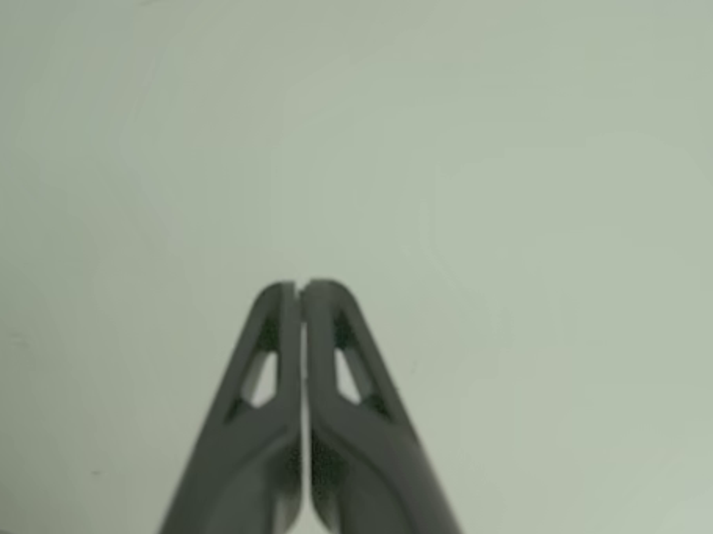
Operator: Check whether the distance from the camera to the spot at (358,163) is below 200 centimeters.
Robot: Yep
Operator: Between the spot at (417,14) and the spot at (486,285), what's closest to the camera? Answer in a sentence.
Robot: The spot at (417,14) sits closer.
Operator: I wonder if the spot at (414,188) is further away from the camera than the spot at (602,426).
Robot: Nope
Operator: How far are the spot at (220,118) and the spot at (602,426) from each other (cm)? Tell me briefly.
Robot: Around 54.8 centimeters, point to point.
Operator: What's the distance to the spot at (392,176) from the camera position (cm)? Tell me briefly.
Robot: About 69.7 centimeters from the camera.
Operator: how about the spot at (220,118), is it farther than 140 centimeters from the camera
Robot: Nope
